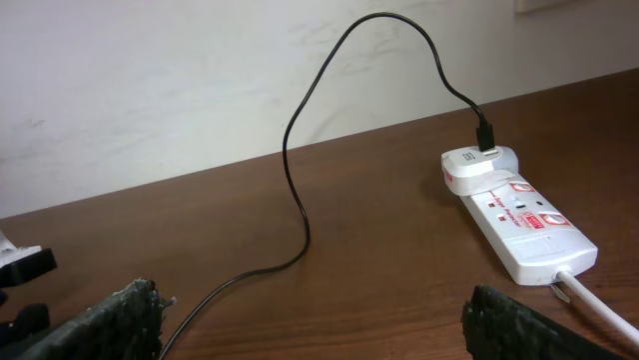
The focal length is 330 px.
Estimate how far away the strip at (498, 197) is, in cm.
30.8
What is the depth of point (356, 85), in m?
0.58
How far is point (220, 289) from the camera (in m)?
0.35
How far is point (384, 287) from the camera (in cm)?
29.7
